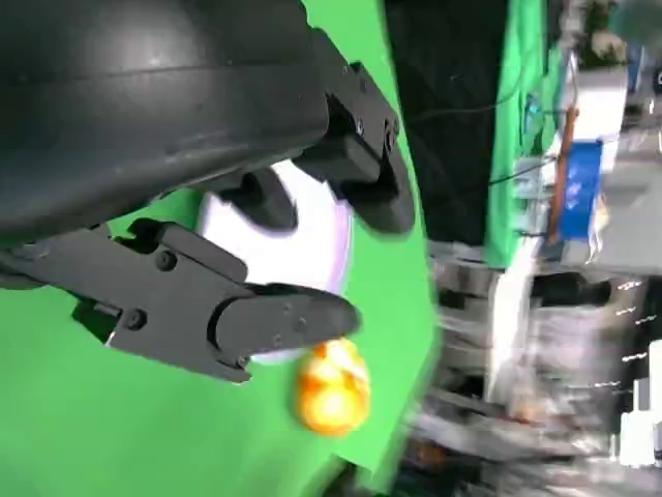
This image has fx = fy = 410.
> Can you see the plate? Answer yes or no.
yes
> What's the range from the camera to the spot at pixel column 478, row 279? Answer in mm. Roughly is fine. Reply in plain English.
Approximately 3497 mm.
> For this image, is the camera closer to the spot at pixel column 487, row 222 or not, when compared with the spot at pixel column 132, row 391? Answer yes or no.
no
